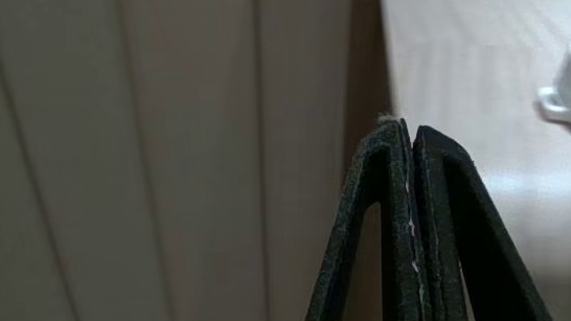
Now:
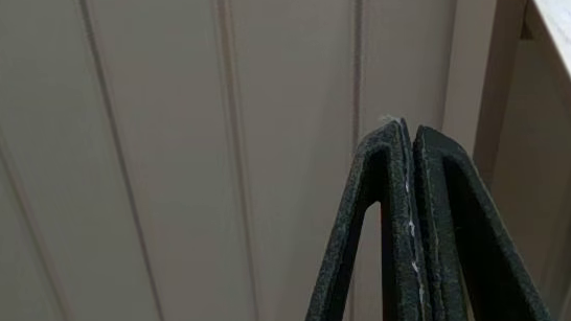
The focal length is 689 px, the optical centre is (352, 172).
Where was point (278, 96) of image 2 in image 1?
[181, 94]
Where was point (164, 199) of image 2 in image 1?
[71, 195]
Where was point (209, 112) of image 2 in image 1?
[112, 108]
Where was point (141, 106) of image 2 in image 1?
[42, 100]
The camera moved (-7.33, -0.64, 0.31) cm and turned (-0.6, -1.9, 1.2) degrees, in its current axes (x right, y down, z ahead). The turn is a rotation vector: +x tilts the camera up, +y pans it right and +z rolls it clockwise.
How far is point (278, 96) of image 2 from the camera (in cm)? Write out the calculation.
Same point in image 1: (181, 94)
Lens distortion: small
Without the rotation = (181, 94) rotated by (0.6, 1.9, -1.2) degrees = (203, 91)
Shift in x = 203 - 278 = -75 px
Pixels from centre = 203 - 352 = -149 px
Depth = (focal length * move right - pixels from centre * move ahead) / shift = (689 * (-7.33) - (-149) * 0.31) / (-75) = (-5050.37 - (-46.19)) / (-75) = -5004.18 / (-75) = 66.7 cm
